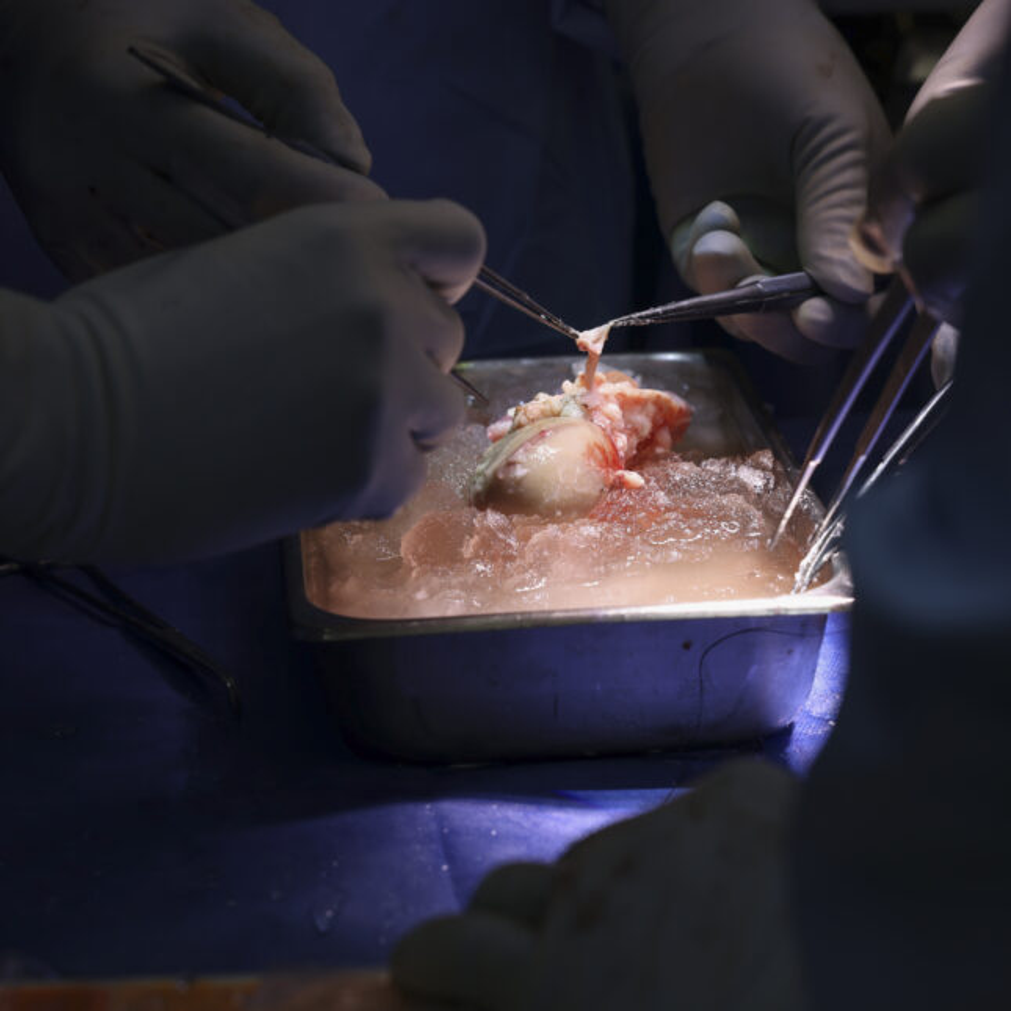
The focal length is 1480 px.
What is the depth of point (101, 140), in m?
0.519
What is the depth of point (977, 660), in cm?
28.7
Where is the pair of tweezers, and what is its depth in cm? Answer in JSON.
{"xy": [850, 391], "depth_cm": 50.0}
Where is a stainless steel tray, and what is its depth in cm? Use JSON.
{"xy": [582, 648], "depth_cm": 47.6}
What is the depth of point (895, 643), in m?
0.297
